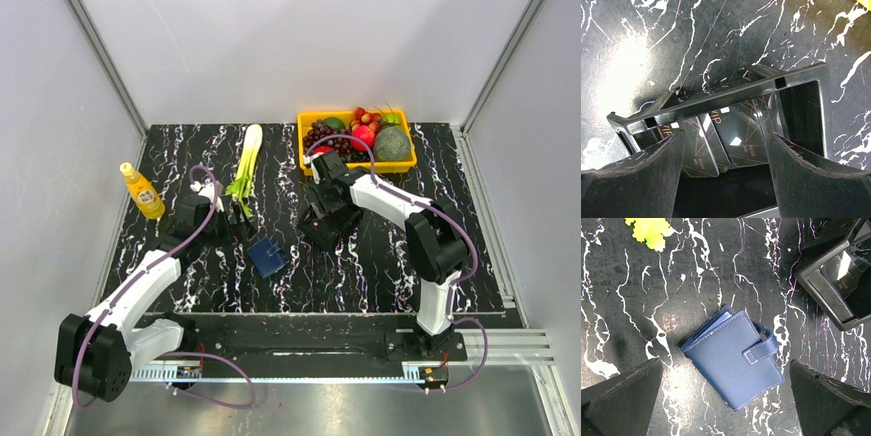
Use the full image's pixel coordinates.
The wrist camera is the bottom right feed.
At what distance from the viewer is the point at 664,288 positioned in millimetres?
232

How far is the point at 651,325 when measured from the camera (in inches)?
8.98

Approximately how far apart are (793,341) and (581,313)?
25.9cm

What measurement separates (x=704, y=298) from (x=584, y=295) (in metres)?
0.117

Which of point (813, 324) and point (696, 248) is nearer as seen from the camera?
point (696, 248)

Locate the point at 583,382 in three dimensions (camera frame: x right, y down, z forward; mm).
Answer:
(-134, 52, 203)

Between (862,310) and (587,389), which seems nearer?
(587,389)

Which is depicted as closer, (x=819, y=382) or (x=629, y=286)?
(x=819, y=382)

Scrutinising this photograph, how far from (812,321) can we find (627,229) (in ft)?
0.871

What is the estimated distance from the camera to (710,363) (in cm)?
24.0

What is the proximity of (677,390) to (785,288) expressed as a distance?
0.191 meters

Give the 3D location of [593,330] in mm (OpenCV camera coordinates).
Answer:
(-124, 4, 206)

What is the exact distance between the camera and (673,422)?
0.797 ft

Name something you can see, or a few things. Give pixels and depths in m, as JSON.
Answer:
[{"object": "card holder", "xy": [734, 360], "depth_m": 0.245}]

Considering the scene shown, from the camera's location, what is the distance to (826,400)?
0.092m

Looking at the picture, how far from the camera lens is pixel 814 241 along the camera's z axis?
0.297 metres

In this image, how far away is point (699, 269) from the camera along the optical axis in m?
0.248

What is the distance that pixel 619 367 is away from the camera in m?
0.217
